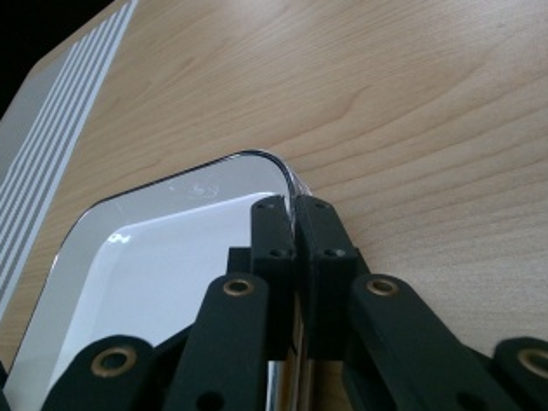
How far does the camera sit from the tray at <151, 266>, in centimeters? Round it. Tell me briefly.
Depth: 19 cm.
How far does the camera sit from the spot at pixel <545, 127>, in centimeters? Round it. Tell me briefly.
Depth: 12 cm.
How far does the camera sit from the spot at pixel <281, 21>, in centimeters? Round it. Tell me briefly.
Depth: 24 cm.
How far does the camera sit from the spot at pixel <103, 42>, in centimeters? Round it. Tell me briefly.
Depth: 45 cm.
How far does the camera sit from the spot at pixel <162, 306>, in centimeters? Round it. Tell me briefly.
Depth: 17 cm.
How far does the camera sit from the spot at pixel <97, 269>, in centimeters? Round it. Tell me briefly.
Depth: 21 cm.
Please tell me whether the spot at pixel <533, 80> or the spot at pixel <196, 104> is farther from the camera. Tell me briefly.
the spot at pixel <196, 104>
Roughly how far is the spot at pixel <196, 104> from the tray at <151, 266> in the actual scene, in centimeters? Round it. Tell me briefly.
Best guess: 12 cm.
